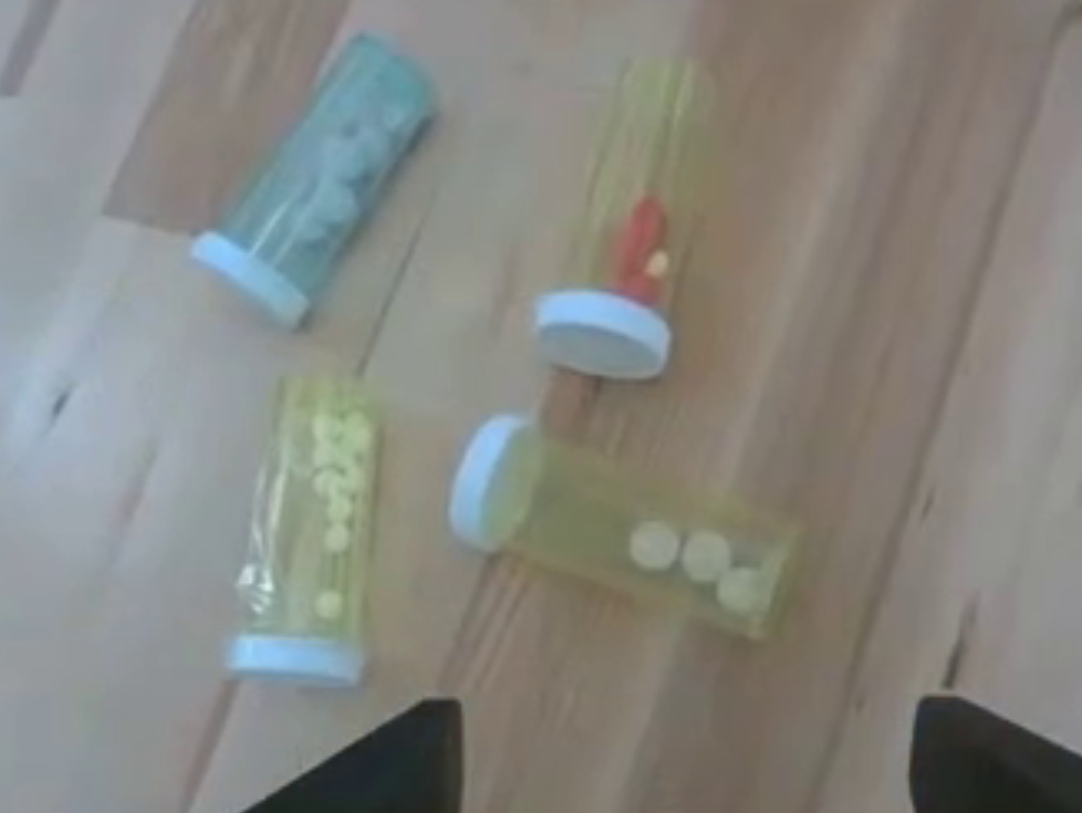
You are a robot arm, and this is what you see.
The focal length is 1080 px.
Operator: Estimate the pill bottle at 277,237's real width, not how big it looks in the image.
Robot: About 24 mm across.
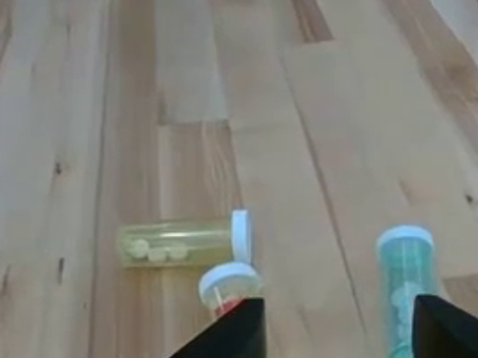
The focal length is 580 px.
Operator: Estimate the yellowish bottle at 210,242's real width, not how big it looks in the image.
Robot: About 23 mm across.
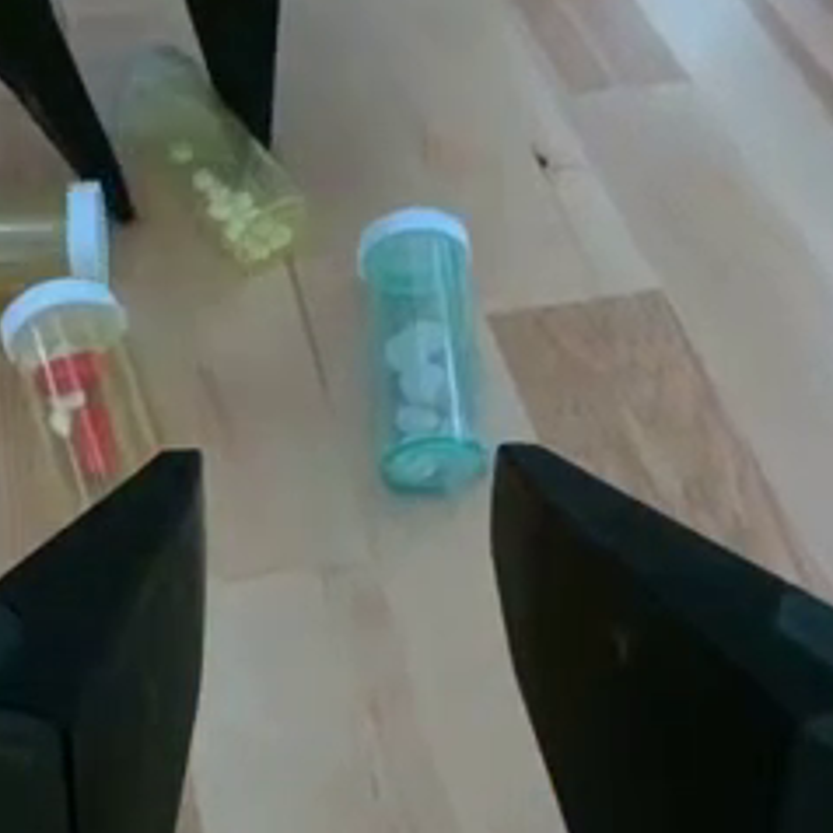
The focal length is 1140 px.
Operator: Estimate the pale teal pill bottle at 414,253's real width, not how big it looks in the image.
Robot: About 23 mm across.
